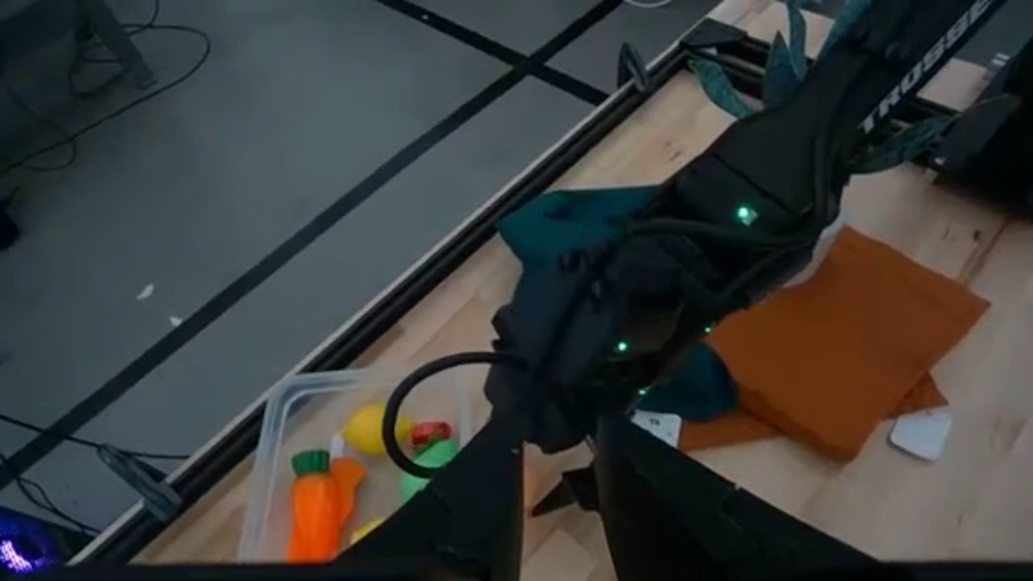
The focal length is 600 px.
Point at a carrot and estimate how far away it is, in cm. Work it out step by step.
Location: (313, 542)
Opposite edges: (292, 505), (341, 507)
Span in pixels = √((341 - 292)² + (507 - 505)²) = 49 px
Actual span ≈ 3.9 cm
Depth = focal length · actual span / span in pixels = 600 · 3.9 / 49 = 47.8 cm
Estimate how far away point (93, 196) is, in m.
2.129
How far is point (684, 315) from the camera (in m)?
0.330
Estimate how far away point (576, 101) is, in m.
2.142
